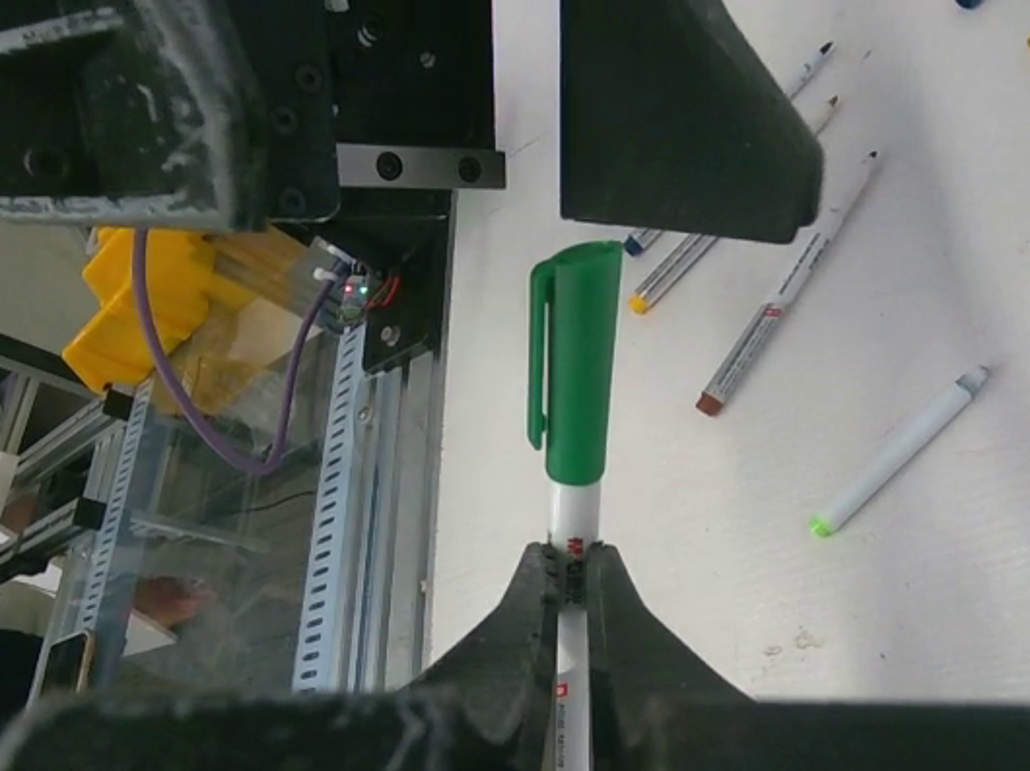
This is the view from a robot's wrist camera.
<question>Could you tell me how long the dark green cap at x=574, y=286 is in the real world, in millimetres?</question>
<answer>40 mm</answer>
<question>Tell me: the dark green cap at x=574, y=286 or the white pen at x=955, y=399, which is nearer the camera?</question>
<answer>the dark green cap</answer>
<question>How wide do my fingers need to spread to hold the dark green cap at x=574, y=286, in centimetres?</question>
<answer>1.4 cm</answer>
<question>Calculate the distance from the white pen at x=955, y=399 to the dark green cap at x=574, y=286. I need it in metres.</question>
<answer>0.195 m</answer>
